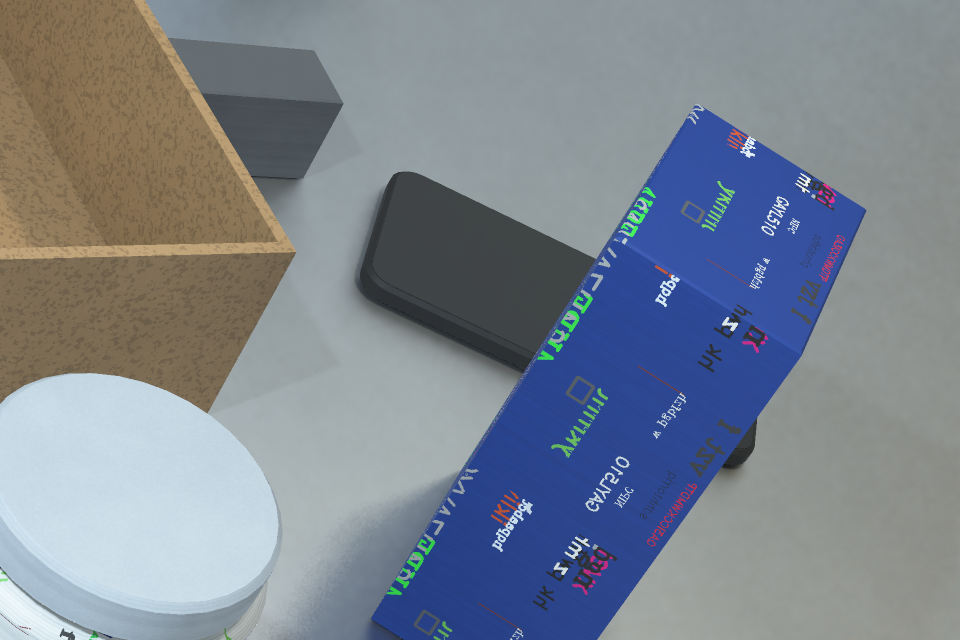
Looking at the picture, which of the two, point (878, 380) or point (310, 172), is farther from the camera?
point (878, 380)

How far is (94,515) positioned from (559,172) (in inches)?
18.11

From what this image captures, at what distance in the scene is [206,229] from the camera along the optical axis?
0.891 meters

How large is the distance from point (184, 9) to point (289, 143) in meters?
0.096

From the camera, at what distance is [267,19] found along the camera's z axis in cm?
108.8

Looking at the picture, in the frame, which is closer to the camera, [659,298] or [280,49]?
[659,298]

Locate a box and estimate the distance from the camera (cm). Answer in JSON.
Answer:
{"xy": [631, 396], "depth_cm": 79.6}

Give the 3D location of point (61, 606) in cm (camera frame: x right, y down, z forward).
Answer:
(-9.9, 6.8, 66.1)

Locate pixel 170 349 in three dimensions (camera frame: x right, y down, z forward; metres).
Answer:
(-0.096, 0.009, 0.867)

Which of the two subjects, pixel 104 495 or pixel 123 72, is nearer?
pixel 104 495

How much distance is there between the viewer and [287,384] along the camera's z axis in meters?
0.933

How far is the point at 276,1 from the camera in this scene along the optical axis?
110.1 cm

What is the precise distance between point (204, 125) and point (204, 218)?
0.030 m

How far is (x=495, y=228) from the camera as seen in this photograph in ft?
3.410

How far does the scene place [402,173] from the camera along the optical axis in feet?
3.407

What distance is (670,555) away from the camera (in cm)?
95.9

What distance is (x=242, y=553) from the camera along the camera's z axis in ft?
2.251

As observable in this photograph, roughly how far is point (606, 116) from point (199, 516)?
1.623 ft
